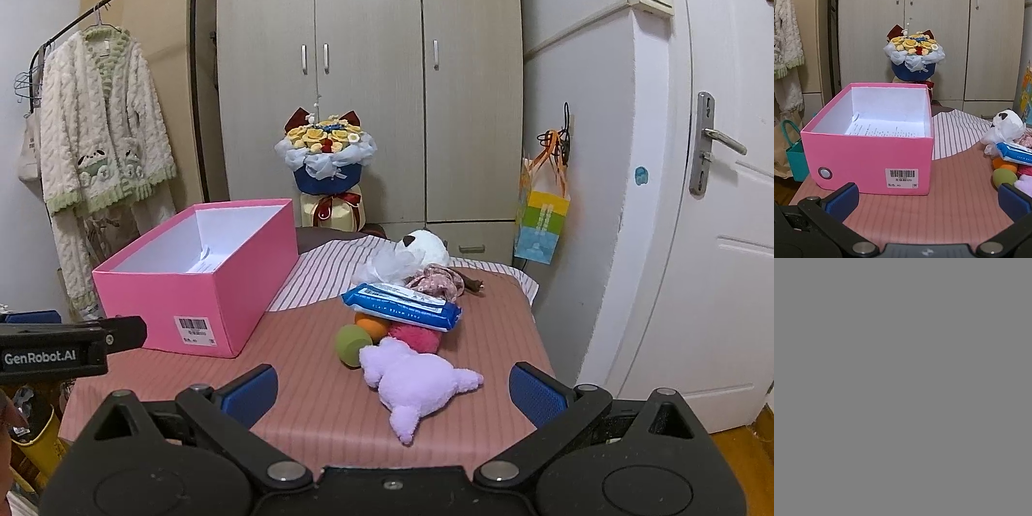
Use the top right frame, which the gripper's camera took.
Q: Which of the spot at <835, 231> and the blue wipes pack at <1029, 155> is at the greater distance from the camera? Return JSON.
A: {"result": "blue wipes pack at <1029, 155>"}
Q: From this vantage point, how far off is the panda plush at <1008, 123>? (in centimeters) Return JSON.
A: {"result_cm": 41.6}
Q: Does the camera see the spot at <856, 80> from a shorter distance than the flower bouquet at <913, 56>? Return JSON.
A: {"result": false}
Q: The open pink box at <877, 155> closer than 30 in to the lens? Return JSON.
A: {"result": true}
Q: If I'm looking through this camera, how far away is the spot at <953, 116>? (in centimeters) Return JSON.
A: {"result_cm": 62.3}
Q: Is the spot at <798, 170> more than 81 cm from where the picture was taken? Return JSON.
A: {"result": true}
